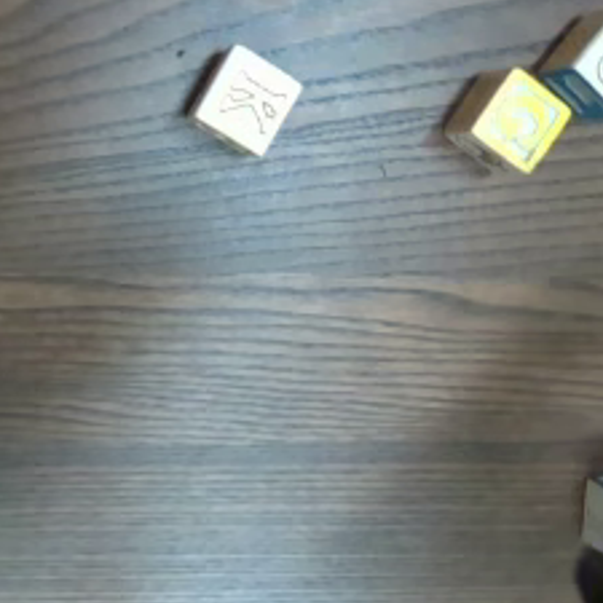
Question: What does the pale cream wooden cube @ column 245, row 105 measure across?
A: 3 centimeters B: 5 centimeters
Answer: A

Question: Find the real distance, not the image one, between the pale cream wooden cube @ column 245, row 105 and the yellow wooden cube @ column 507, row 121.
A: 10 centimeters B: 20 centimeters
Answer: A

